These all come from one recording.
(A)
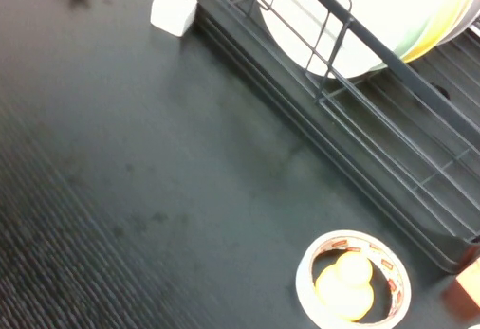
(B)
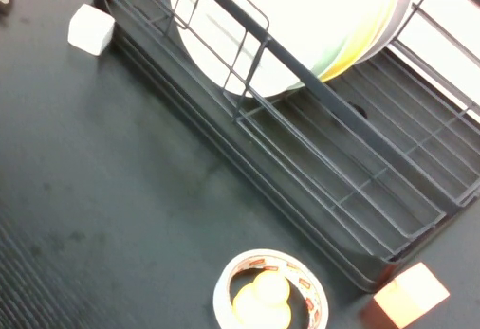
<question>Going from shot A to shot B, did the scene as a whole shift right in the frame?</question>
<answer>no</answer>
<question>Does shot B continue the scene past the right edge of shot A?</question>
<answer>yes</answer>
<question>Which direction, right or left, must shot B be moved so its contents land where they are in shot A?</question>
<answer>right</answer>
